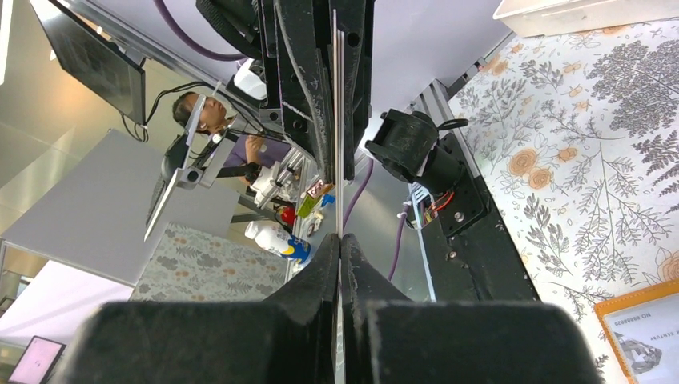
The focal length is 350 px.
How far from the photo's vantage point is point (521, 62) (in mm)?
541

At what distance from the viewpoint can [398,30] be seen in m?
0.682

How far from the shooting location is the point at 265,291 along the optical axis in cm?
223.1

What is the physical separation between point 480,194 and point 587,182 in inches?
5.24

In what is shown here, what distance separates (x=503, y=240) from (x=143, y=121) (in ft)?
2.576

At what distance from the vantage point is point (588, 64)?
434mm

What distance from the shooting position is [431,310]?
0.107ft

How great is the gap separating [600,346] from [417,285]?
0.237 meters

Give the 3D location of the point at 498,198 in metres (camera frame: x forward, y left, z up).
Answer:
(0.452, -0.204, -0.004)

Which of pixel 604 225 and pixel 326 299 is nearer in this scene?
pixel 326 299

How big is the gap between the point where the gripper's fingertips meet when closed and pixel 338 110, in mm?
68

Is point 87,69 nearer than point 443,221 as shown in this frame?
No

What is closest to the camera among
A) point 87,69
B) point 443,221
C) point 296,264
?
point 443,221

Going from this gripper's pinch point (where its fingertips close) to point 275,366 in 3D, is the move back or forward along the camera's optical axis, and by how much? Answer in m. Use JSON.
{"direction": "back", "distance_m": 0.117}

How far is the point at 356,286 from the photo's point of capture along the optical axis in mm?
86

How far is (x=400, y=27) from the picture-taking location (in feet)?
2.227

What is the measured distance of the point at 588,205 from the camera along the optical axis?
35.0 cm

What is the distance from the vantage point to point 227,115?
802 millimetres

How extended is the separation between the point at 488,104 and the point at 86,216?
2.171 meters

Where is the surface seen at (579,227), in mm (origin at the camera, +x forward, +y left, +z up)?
(347, -239, -32)

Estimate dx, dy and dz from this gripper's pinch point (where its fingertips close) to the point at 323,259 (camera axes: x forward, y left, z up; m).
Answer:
(-0.043, 0.005, -0.001)

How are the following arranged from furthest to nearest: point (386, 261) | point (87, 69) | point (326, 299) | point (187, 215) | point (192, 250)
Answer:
1. point (187, 215)
2. point (192, 250)
3. point (87, 69)
4. point (386, 261)
5. point (326, 299)

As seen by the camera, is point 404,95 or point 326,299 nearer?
point 326,299

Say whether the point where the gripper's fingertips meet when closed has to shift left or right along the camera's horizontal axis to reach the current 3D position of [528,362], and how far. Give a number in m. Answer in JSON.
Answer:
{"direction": "right", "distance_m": 0.017}

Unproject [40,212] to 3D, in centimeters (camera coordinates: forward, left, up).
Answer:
(182.5, 161.2, -8.8)

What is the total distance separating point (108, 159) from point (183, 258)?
81.8cm

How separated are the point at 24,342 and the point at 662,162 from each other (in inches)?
134.53
